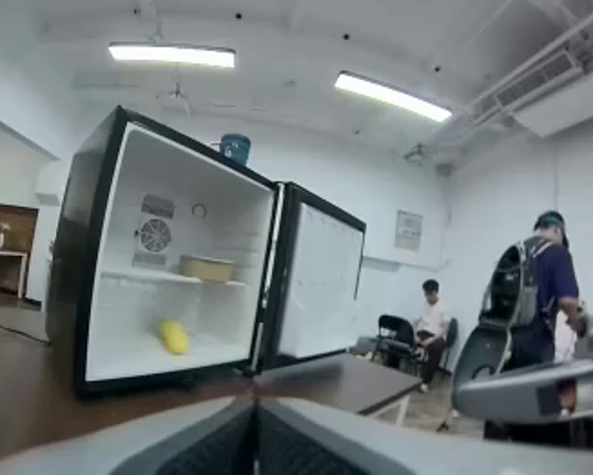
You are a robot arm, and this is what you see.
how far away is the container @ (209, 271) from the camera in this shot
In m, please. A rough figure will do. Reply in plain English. The container @ (209, 271) sits about 0.6 m away.
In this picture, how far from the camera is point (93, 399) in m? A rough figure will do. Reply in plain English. Estimated at 0.3 m.
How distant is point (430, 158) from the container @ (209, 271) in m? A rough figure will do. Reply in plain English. My estimate is 4.5 m.
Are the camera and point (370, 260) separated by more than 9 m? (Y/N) N.
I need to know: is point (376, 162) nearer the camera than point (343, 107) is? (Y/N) N.
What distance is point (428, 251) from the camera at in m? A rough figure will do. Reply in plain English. The camera is 4.0 m from point (428, 251).
